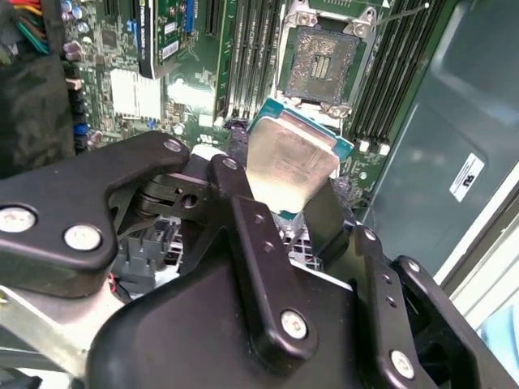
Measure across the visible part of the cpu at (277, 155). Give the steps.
Real span: about 4.1 cm
Edge pixels: (248, 137), (322, 183)
Apparent span = sqrt((322 - 248)^2 + (183 - 137)^2) = 87 px
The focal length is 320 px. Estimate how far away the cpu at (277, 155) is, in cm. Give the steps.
Distance from the camera = focal length * real span / apparent span = 320 * 4.1 / 87 = 15.1 cm
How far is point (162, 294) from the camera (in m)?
0.062
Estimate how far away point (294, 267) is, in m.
0.087
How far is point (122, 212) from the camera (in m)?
0.089
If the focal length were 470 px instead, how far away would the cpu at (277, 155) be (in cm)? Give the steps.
Distance from the camera = focal length * real span / apparent span = 470 * 4.1 / 87 = 22.1 cm
